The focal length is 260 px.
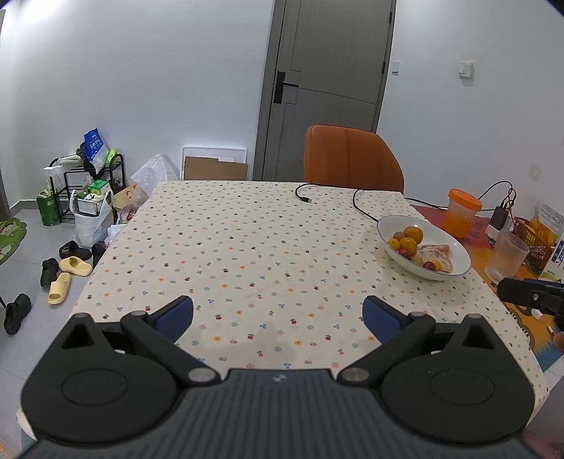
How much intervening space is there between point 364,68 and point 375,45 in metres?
0.219

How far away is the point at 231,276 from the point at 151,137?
1706 millimetres

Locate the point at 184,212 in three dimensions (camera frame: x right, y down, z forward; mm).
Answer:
(-191, -47, 501)

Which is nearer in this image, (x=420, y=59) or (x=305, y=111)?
(x=420, y=59)

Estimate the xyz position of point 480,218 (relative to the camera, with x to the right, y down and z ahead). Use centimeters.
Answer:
(75.1, -6.7, 76.9)

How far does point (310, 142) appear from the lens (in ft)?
2.529

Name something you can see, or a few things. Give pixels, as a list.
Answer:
- black cable [305,199]

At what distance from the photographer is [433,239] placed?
0.502 m

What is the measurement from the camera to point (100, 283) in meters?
0.298

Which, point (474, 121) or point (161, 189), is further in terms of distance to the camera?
point (474, 121)

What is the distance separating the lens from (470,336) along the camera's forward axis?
7.5 centimetres

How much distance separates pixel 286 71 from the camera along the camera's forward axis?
153.4 cm

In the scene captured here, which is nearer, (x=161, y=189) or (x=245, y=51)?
(x=161, y=189)

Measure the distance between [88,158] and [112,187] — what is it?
0.290 m

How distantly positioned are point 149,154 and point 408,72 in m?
1.905

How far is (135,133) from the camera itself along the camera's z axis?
1.587 meters

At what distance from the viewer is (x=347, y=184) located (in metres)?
0.918

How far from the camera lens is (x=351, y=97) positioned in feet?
5.498
